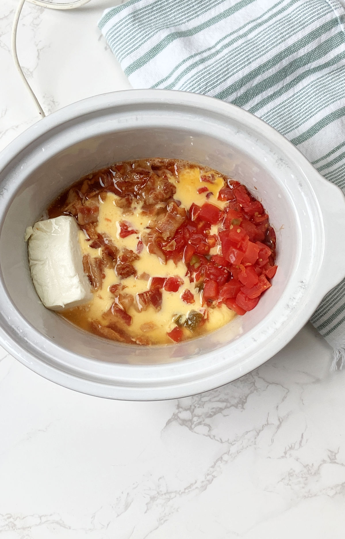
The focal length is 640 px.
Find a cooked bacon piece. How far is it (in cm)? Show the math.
Position in the image: (170, 220)
Endpoints: (162, 236), (178, 207)
Span in pixels = sqrt((178 - 162)^2 + (236 - 207)^2) = 33 px
Real span: about 3.9 cm
Depth = focal length * real span / span in pixels = 640 * 3.9 / 33 = 75.6 cm
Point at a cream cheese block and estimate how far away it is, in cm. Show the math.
Position in the image: (57, 263)
Endpoints: (48, 219), (66, 307)
Span in pixels = sqrt((66 - 48)^2 + (307 - 219)^2) = 90 px
Real span: about 10.4 cm
Depth = focal length * real span / span in pixels = 640 * 10.4 / 90 = 74.0 cm
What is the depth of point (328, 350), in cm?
79.1
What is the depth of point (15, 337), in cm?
66.9
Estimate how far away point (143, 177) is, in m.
0.769
